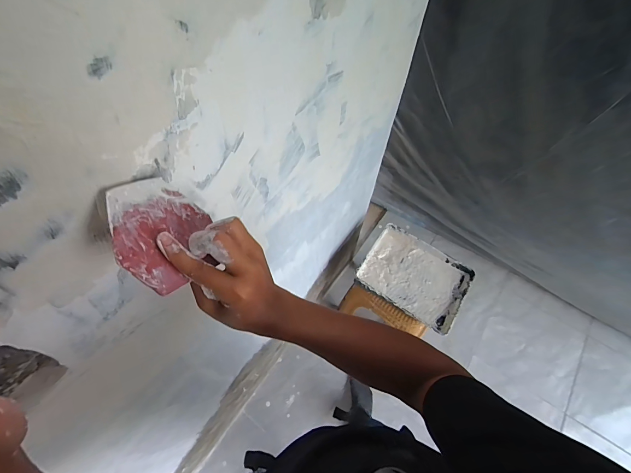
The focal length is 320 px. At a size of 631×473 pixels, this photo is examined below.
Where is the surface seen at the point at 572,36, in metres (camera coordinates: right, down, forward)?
(0.507, -0.396, 0.652)

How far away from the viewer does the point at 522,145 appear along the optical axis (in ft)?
3.035

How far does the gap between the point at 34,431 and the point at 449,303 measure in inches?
42.89

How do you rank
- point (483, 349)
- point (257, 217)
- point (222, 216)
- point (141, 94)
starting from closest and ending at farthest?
point (141, 94) → point (222, 216) → point (257, 217) → point (483, 349)

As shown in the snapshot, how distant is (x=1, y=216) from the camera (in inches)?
8.40

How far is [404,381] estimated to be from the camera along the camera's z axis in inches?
15.30

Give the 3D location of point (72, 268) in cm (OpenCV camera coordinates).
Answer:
(-22.8, 3.0, 28.5)

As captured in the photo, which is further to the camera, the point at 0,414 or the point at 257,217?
the point at 257,217

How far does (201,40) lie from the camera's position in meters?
0.277

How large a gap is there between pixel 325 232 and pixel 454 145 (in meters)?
0.549

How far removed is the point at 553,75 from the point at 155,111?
33.16 inches

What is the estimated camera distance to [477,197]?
1247 mm

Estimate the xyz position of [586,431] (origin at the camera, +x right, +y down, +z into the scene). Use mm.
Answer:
(1091, 789, 1352)

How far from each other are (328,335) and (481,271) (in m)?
1.643

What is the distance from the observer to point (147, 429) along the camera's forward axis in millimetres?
618

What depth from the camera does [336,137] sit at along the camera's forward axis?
25.29 inches

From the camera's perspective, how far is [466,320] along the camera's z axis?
1.517 m

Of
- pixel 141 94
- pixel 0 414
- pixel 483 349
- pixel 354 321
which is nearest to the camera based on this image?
pixel 0 414

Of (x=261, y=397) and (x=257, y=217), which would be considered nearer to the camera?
(x=257, y=217)

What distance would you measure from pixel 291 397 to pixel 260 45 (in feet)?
4.454

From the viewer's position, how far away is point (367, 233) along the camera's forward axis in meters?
1.845

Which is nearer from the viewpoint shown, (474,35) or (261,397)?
(474,35)

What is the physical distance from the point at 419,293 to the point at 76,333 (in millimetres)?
1025
